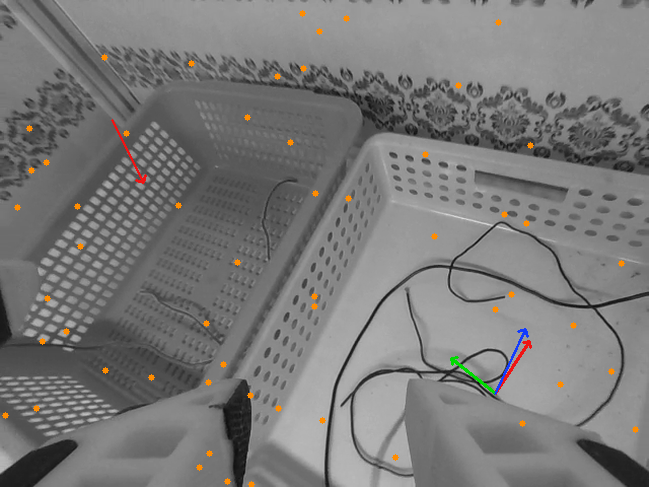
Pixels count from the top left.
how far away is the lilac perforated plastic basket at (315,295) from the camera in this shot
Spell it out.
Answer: Thirteen inches
